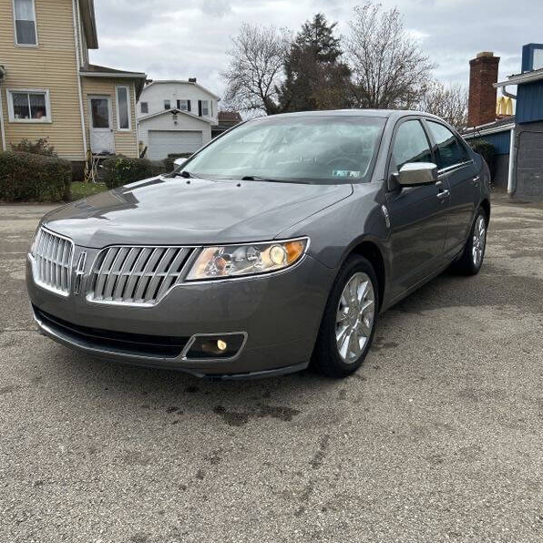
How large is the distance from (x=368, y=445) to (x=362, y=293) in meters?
1.03

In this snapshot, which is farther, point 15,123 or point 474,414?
point 15,123

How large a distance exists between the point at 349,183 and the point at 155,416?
1837mm

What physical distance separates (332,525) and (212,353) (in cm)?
98

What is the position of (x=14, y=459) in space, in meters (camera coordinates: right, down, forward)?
(-1.15, 0.84, 2.50)

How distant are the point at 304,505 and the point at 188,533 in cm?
47

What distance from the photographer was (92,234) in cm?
291

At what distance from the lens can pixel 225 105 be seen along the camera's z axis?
52.2 metres

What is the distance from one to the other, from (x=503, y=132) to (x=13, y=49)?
55.7 ft

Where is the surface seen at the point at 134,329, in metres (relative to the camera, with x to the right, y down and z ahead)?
(-0.66, 0.28, 2.70)

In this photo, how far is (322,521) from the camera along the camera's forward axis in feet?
6.98

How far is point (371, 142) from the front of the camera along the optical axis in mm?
3934

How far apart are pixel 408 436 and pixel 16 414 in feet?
6.55

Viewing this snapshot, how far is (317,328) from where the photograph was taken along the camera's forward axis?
2.95 metres

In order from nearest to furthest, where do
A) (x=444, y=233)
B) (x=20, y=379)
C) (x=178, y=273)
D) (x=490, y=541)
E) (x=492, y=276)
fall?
(x=490, y=541) < (x=178, y=273) < (x=20, y=379) < (x=444, y=233) < (x=492, y=276)

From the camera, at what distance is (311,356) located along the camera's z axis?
306 cm

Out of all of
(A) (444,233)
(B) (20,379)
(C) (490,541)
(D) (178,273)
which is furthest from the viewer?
(A) (444,233)

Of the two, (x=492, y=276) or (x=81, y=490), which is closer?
(x=81, y=490)

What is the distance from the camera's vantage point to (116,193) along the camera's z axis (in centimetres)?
385

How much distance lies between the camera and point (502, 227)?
9845mm

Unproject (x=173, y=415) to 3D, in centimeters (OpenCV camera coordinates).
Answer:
(-51, 75, 290)

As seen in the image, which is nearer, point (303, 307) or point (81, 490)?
point (81, 490)

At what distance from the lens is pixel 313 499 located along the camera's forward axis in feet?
7.39
